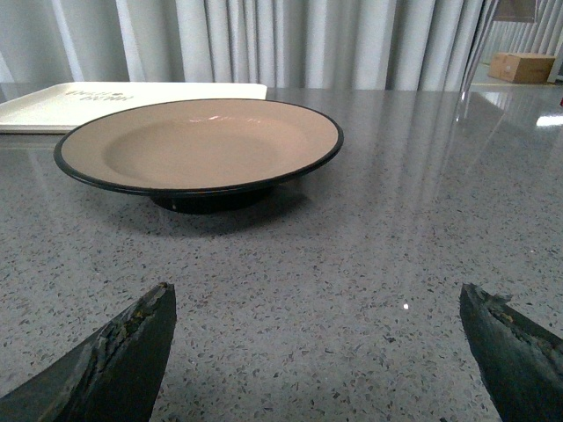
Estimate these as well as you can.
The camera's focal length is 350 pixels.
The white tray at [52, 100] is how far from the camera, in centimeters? 57.7 centimeters
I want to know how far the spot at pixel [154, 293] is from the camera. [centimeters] 9.1 centimeters
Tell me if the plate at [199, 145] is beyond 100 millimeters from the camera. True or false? true
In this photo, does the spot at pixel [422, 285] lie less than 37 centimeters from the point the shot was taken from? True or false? true
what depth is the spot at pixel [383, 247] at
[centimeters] 23.2 centimeters
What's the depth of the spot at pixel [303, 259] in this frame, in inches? 8.6 inches
